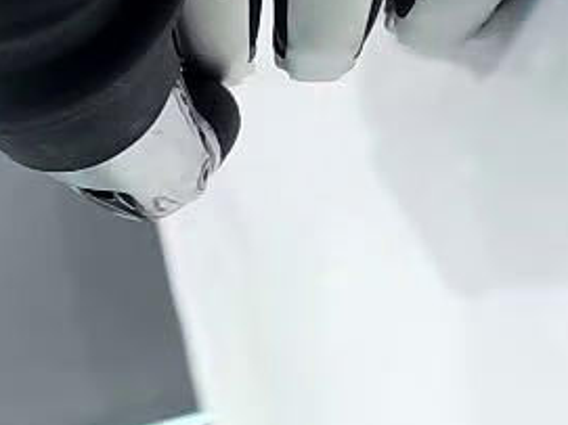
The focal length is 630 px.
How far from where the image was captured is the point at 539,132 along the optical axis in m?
0.10

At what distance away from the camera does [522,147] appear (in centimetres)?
10.1

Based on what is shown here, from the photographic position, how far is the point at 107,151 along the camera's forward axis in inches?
3.22

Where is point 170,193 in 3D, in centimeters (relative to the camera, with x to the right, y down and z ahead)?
(-1.9, -0.3, 10.4)

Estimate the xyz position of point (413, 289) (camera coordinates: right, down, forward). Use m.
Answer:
(0.028, 0.016, 0.143)

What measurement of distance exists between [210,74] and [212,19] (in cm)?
1.3

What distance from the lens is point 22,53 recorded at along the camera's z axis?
0.189 feet

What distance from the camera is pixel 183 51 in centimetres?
10.4

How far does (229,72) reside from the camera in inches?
4.43

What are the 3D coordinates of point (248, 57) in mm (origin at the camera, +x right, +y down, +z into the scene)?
(-6, -28, 112)

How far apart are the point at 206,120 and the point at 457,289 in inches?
2.31

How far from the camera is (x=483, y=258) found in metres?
0.12

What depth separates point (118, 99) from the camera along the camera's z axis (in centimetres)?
7.1

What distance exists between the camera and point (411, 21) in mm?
105
